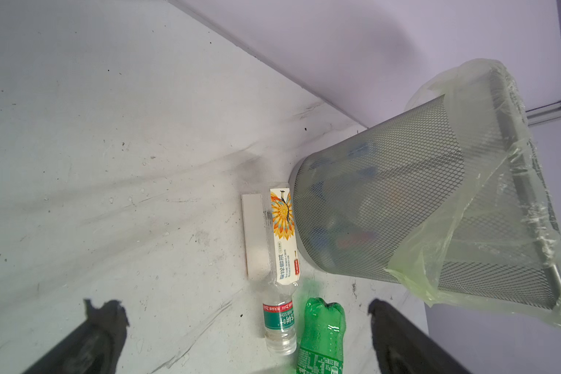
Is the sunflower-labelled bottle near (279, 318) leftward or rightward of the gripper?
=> right
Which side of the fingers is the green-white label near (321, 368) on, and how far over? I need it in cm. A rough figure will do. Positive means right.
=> 9
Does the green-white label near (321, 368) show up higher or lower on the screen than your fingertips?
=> lower
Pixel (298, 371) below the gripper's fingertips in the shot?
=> yes
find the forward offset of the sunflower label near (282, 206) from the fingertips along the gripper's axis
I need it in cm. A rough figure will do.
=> 22
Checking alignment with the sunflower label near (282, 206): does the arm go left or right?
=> right
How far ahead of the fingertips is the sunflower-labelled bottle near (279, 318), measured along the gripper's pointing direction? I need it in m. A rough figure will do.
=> 0.14
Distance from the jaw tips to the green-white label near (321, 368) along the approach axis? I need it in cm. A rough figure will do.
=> 12
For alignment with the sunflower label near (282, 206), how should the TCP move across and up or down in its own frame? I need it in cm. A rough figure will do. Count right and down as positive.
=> 4, 10
